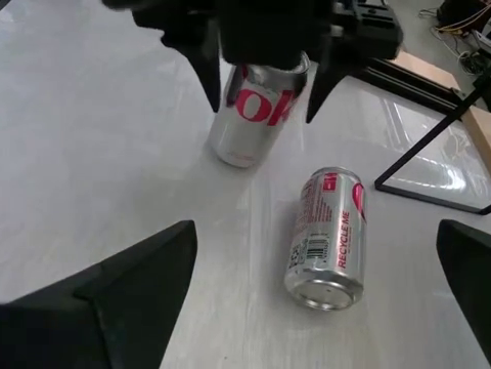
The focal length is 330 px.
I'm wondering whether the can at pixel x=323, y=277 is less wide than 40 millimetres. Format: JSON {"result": false}
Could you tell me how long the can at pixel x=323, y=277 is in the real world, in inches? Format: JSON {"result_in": 5.0}
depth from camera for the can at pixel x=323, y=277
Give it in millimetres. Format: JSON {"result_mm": 249}
